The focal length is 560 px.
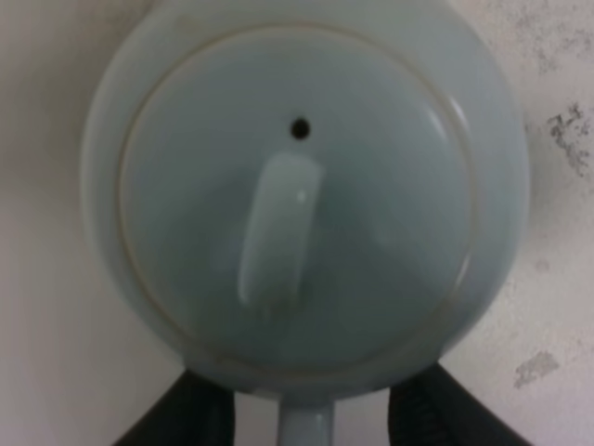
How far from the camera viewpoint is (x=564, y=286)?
0.15 m

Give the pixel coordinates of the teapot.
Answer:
(306,186)

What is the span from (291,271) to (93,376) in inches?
4.79

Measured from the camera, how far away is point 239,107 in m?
0.07

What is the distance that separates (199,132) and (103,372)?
122mm

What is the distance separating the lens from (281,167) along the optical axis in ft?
0.23

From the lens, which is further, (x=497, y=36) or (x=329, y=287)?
(x=497, y=36)

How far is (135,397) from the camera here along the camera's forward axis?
16.9cm

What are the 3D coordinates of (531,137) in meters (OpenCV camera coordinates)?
(0.058, -0.021, 0.140)

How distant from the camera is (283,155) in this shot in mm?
69

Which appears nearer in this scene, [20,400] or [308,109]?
[308,109]

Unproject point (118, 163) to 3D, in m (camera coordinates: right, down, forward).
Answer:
(-0.022, -0.007, 0.071)

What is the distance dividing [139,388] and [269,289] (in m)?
0.11

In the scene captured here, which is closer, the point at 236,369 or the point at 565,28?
the point at 236,369

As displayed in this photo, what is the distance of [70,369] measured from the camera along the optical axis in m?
0.17

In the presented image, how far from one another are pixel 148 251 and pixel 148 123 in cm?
1.6

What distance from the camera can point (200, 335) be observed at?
0.07 meters

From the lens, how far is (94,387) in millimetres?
169
